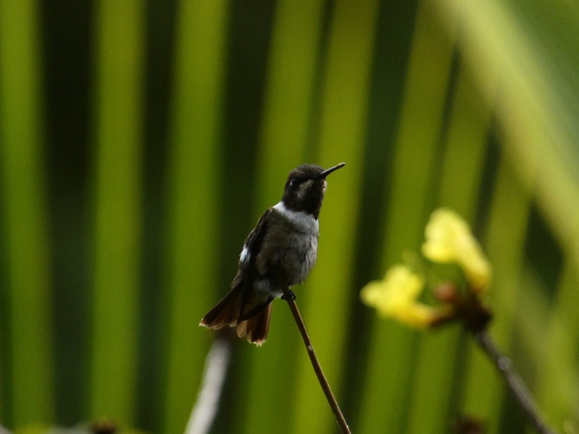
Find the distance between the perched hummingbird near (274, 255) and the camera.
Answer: 35.0 centimeters
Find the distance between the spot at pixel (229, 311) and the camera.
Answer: 35.9 centimeters
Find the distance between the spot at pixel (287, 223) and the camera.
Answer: 35.1 centimeters
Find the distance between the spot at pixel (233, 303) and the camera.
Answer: 35.9 centimeters
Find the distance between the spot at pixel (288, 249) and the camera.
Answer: 35.2 centimeters
